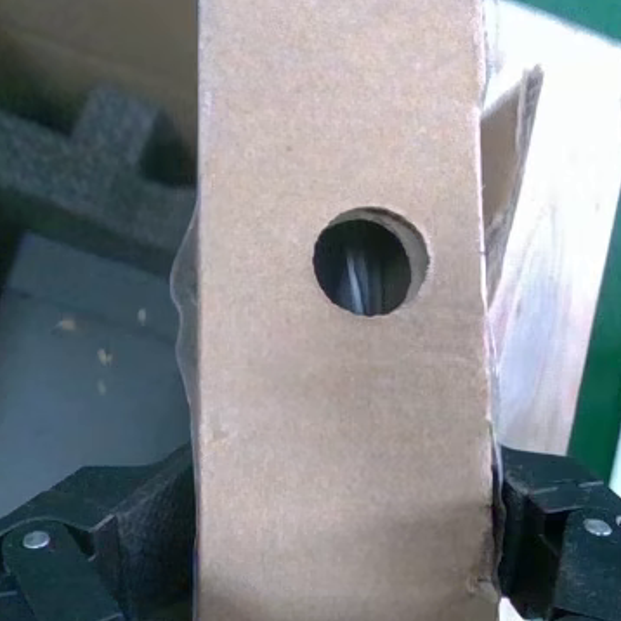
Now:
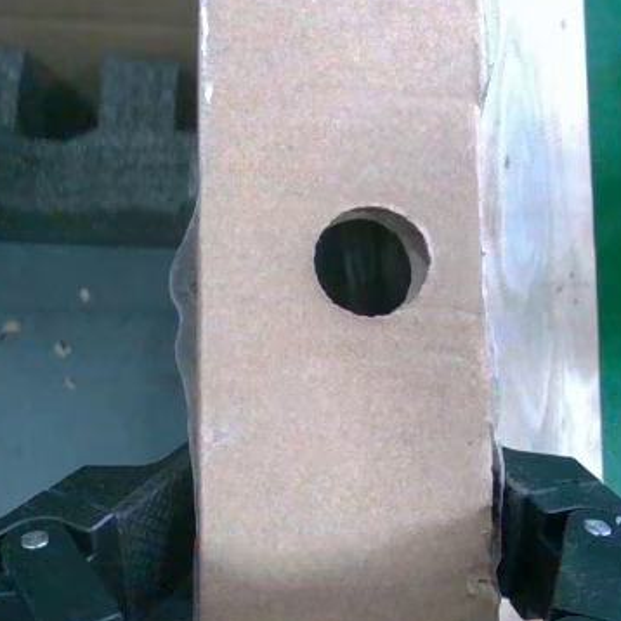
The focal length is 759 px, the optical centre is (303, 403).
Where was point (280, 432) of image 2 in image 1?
moved
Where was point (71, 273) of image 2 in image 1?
[135, 294]
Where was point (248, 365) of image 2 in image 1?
moved
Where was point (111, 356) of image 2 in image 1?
[145, 373]
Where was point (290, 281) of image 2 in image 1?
moved
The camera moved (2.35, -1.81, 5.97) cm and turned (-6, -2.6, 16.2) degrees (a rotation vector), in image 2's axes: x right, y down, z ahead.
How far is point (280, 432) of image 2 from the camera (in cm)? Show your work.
Same point in image 1: it moved, so can't triangulate
Depth by eye ≈ 12.6 cm
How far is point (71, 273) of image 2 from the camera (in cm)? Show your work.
Same point in image 1: (135, 294)
Lens distortion: small
Without the rotation = (135, 294) rotated by (6, 2.6, -16.2) degrees = (133, 261)
Parallax in x = 133 - 71 = 62 px
Pixels from centre = 133 - 303 = -170 px
Depth = (focal length × move right - pixels from centre × move ahead) / parallax = (759 × 2.35 - (-170) × 5.97) / 62 = (1783.65 - (-1014.9)) / 62 = 2798.55 / 62 = 45.1 cm
